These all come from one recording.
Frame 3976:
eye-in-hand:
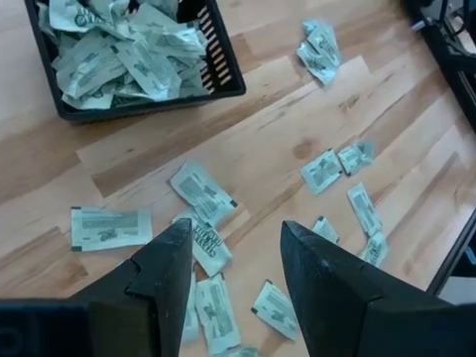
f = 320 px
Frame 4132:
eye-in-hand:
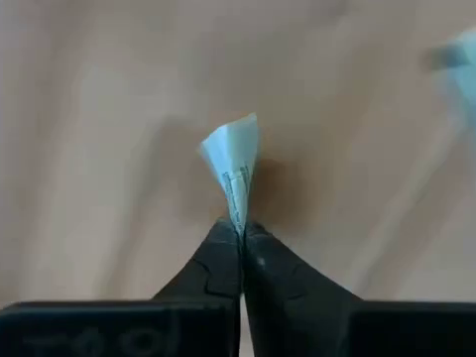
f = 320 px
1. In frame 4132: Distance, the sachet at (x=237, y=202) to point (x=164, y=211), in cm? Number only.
2.9
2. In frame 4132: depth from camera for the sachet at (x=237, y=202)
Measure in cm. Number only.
10.2
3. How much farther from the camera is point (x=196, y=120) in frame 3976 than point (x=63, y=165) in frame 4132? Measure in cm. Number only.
20.6
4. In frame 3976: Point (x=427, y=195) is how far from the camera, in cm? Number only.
50.1
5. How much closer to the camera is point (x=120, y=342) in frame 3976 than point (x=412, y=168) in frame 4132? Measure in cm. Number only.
6.7
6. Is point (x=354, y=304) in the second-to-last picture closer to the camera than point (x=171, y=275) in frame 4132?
Yes
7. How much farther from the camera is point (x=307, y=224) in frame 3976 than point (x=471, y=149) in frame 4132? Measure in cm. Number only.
25.4
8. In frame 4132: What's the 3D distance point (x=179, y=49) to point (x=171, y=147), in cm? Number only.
3.1
